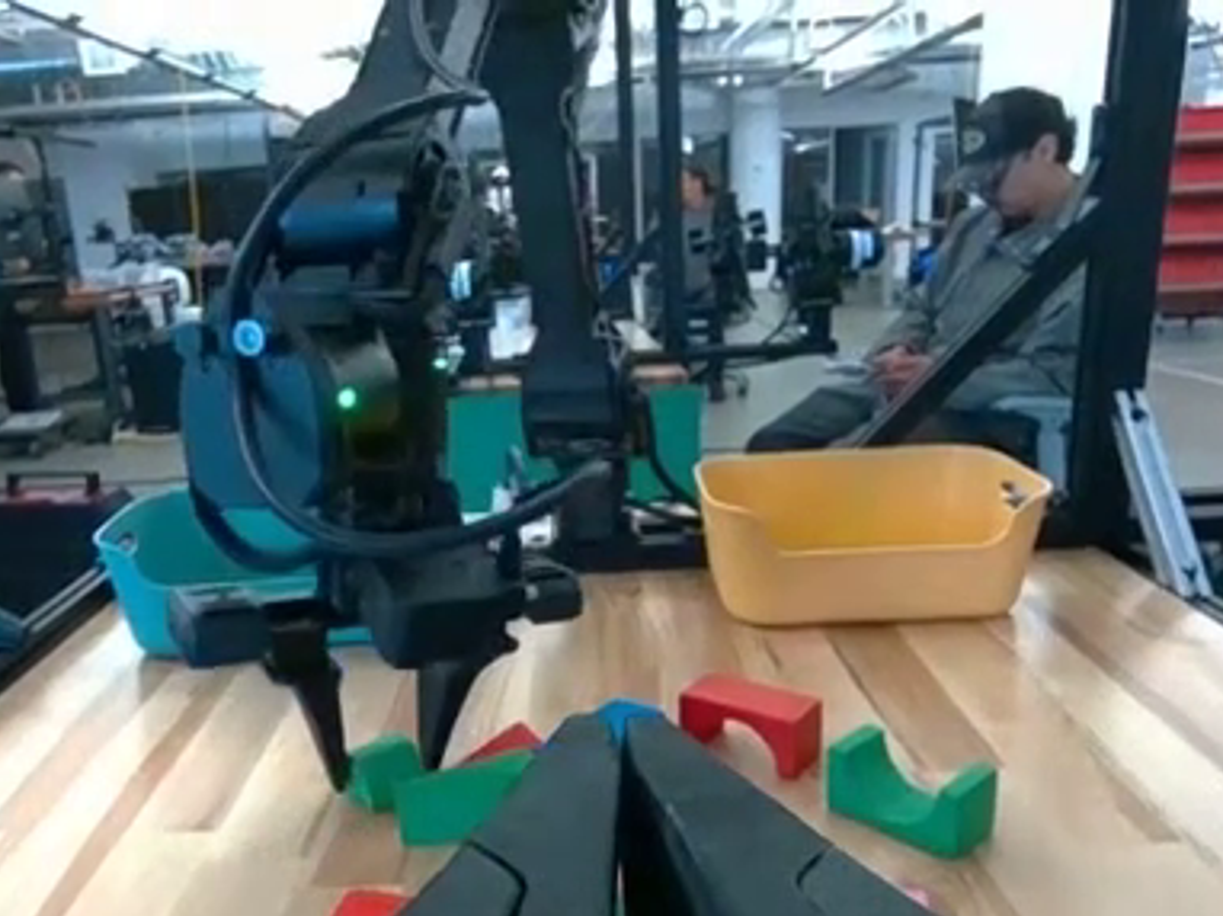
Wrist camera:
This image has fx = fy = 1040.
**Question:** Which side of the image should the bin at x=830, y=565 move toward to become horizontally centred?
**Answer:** Left

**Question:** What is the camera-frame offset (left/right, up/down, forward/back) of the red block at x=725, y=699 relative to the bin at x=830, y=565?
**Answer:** Left by 8.7 centimeters, down by 6.5 centimeters and back by 13.1 centimeters

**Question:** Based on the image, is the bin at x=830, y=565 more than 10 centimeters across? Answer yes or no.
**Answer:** Yes

